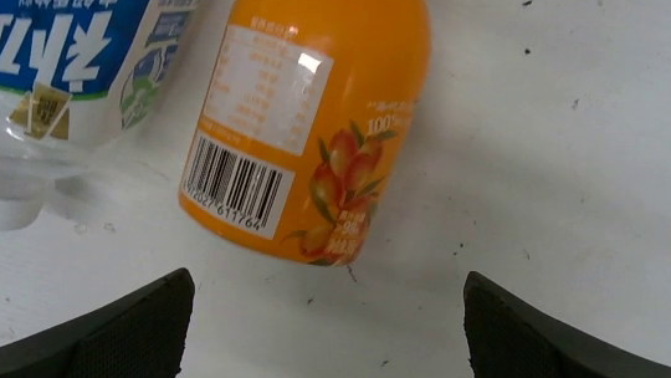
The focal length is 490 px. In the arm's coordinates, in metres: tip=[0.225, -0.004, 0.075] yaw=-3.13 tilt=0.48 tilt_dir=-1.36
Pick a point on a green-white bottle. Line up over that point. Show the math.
Green-white bottle: at (61, 47)
Spot straight below the gripper: (348, 202)
Gap right in the image ≈ -0.072 m
Gap up in the image ≈ 0.066 m
Image right, in the arm's axes = (cos(yaw), sin(yaw)) = (cos(-3.13), sin(-3.13)) = (-1.000, -0.012)
Image up, in the arm's axes = (-sin(yaw), cos(yaw)) = (0.012, -1.000)
Move = gap right * image right + gap up * image up = -0.072 * (-1.000, -0.012) + 0.066 * (0.012, -1.000) = (0.073, -0.065) m
Target = tip + move = (0.225, -0.004) + (0.073, -0.065) = (0.298, -0.069) m
Distance to move = sqrt(0.073^2 + (-0.065)^2) = 0.098 m
Lined up before the move (within 0.02 m)? 0.098 >= 0.02, so no
